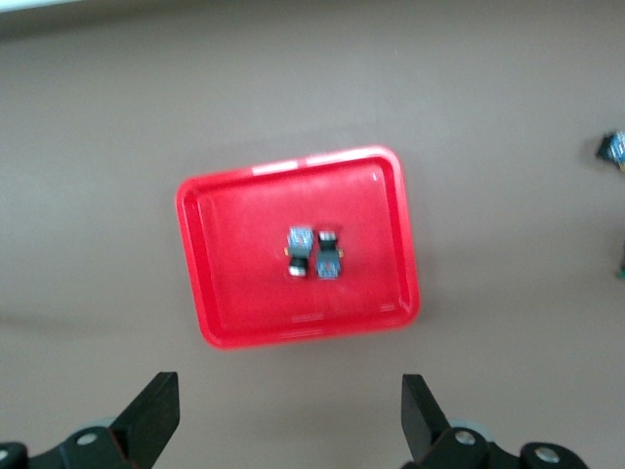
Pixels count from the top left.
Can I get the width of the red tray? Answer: It's about 331 mm across.
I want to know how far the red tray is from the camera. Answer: That's 580 mm.
